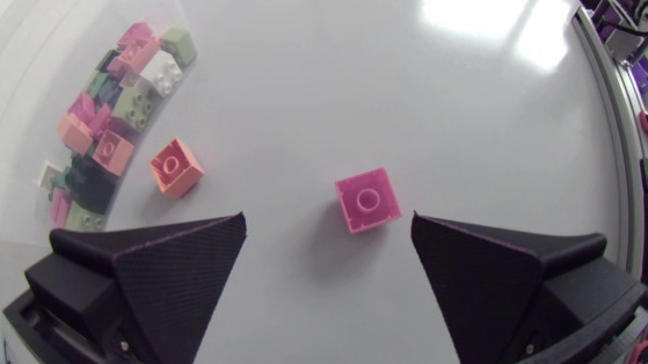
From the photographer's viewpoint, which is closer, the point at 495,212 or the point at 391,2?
the point at 495,212

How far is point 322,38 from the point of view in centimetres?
21.7

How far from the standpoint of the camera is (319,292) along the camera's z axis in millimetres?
157

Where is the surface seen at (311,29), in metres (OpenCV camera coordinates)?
(-0.013, -0.146, 0.222)

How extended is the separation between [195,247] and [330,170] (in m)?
0.12

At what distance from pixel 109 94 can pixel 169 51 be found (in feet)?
0.23

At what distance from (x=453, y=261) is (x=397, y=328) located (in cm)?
10.0

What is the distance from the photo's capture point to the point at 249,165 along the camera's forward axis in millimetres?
185

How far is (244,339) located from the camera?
149 mm

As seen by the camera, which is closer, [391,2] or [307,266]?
[307,266]

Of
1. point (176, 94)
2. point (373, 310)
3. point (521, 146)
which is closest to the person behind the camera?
point (373, 310)

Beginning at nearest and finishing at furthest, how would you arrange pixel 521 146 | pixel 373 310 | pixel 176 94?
pixel 373 310, pixel 521 146, pixel 176 94

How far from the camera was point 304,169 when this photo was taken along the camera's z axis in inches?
7.13

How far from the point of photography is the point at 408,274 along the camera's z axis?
0.15 metres

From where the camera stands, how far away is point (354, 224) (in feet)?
0.49

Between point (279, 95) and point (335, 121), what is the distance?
2.02 inches

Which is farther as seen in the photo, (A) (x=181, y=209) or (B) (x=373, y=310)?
(A) (x=181, y=209)

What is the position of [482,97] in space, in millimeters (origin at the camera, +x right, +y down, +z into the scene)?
(137, -69, 187)

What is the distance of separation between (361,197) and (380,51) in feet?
0.45

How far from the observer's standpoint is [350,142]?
0.605 feet

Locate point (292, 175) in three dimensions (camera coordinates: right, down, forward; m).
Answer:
(-0.022, -0.004, 0.180)

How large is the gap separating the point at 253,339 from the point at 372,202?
12.1cm

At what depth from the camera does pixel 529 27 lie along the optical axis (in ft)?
0.70
